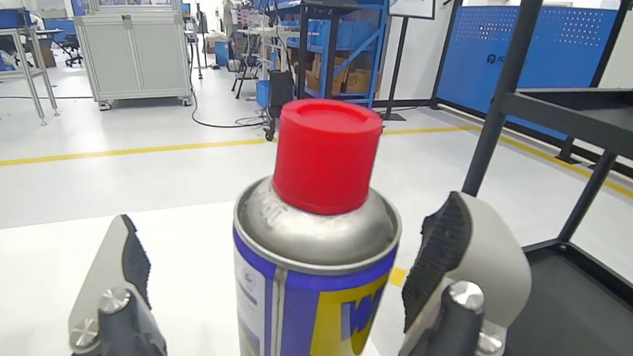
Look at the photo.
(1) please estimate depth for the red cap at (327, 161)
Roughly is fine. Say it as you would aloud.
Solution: Eighty-nine millimetres
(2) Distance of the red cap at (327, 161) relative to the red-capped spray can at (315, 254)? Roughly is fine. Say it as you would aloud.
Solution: Twenty-nine millimetres
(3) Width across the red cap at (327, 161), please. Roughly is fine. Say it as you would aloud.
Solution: Thirty-two millimetres
